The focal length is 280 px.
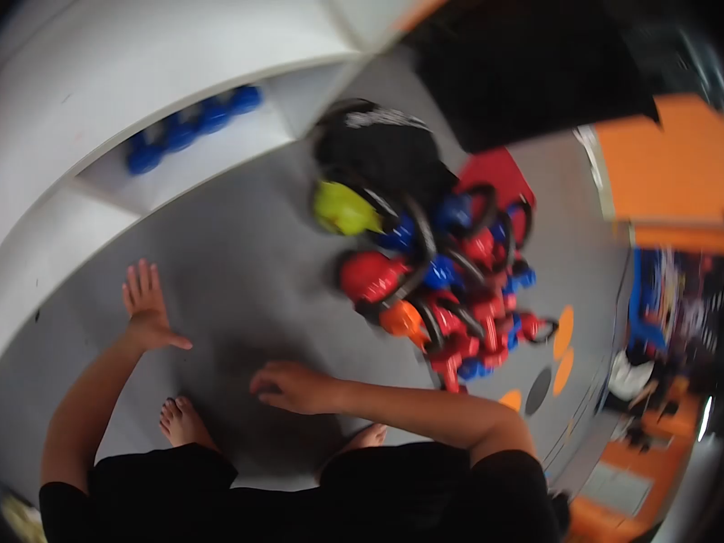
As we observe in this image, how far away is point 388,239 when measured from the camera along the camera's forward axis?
590 millimetres

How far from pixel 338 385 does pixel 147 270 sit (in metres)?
0.408

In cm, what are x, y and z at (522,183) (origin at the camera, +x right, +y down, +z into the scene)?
(63.5, -34.5, 92.4)

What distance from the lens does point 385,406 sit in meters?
0.326

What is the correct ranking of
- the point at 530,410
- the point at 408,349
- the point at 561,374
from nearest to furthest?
the point at 408,349
the point at 530,410
the point at 561,374

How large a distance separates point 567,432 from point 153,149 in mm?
3440

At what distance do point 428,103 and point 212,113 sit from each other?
586 mm

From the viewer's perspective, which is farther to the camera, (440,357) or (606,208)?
(606,208)

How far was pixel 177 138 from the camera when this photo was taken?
1.258 ft

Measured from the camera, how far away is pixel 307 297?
1.870 feet

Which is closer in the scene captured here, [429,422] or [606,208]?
[429,422]

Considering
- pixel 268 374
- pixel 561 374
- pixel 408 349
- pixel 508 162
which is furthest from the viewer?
pixel 561 374

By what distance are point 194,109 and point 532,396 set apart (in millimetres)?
1698

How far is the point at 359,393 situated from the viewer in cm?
33.7

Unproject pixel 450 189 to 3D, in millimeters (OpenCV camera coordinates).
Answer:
(236, -216, 690)

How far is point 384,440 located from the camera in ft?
2.217

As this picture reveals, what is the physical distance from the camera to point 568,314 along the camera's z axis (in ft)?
4.154

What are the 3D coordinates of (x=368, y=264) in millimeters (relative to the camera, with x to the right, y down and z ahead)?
(13, -14, 547)

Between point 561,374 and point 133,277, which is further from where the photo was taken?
point 561,374

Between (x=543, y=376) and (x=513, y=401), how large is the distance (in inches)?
14.33

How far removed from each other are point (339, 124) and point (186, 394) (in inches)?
26.32

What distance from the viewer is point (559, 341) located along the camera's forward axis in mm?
1241

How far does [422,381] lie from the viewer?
0.738 metres
